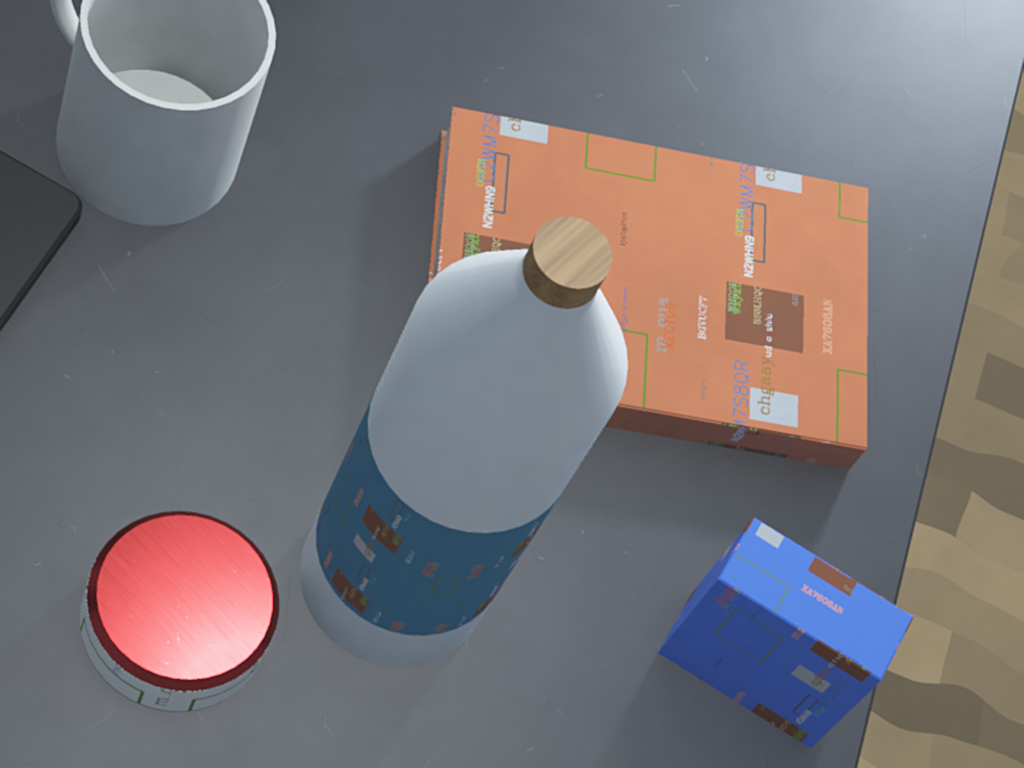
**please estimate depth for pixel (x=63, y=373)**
Pixel (x=63, y=373) lies at roughly 1.28 meters from the camera.

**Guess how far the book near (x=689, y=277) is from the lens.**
In this image, the depth of the book near (x=689, y=277) is roughly 1.36 meters.

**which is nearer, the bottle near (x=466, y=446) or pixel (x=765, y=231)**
From the camera's viewpoint, the closer of the bottle near (x=466, y=446) and pixel (x=765, y=231) is the bottle near (x=466, y=446).

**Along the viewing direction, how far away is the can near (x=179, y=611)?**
In this image, the depth of the can near (x=179, y=611) is roughly 1.20 meters.

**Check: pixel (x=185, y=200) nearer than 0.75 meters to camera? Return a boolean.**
False

